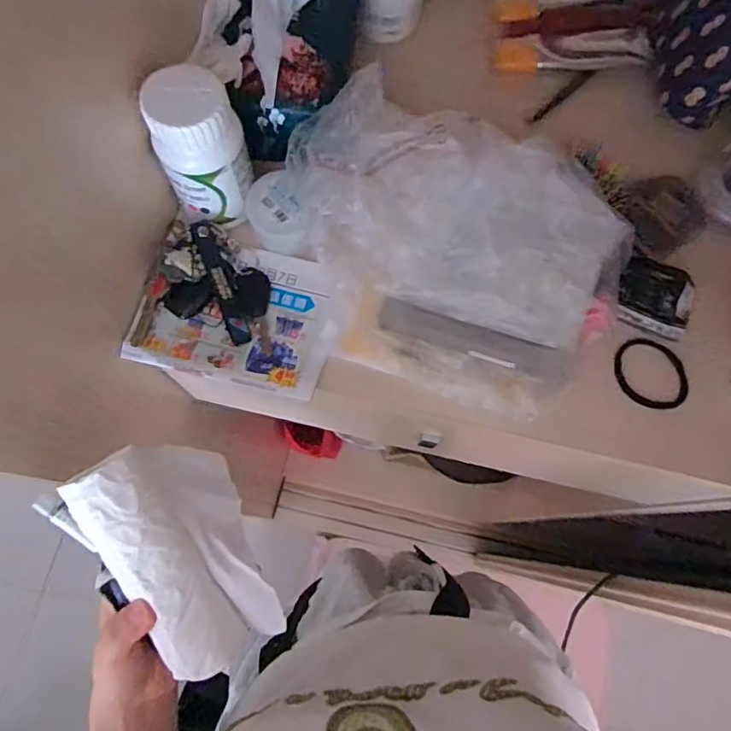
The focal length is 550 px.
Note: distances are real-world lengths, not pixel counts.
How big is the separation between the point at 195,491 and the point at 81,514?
5.9 cm

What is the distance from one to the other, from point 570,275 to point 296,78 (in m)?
0.237

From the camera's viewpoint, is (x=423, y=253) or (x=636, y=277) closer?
(x=423, y=253)

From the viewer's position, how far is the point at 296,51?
1.265ft

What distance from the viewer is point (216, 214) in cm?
40.4

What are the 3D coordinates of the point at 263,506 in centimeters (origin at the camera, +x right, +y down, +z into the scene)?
(-23.7, 32.9, 127.2)

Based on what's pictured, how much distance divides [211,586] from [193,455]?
78 mm

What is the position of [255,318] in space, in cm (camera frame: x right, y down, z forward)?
(-8.1, -3.5, 40.6)

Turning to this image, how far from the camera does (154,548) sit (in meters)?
0.292

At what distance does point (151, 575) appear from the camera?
0.956 feet

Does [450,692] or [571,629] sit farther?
[571,629]

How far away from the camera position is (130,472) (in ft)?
0.954

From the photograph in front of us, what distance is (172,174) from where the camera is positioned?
0.370 m

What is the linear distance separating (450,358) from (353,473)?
989 millimetres

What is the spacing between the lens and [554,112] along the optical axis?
46.8cm

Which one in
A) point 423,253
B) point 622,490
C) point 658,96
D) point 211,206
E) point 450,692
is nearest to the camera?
point 450,692

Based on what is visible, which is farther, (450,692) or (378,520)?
(378,520)

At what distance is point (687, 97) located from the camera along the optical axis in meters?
0.437

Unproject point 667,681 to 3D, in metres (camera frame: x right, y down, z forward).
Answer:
(0.309, 0.324, 0.560)

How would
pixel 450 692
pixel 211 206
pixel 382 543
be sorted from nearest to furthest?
pixel 450 692, pixel 211 206, pixel 382 543

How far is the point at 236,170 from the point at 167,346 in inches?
5.25

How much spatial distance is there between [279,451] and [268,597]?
0.997 metres

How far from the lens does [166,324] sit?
401 millimetres
